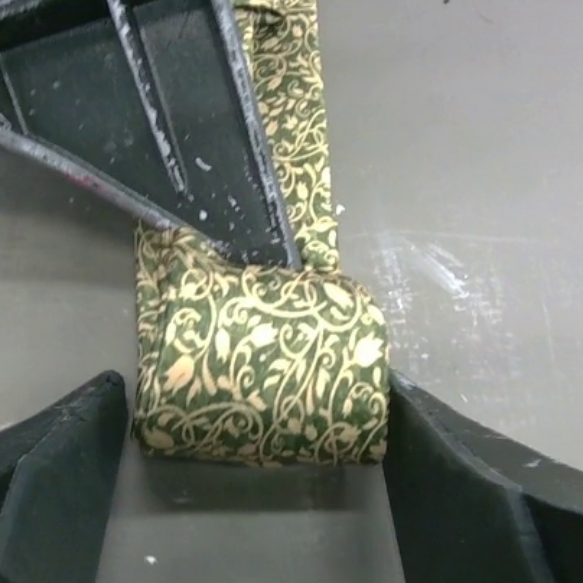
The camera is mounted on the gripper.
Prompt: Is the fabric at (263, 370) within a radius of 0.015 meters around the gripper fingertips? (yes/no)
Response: No

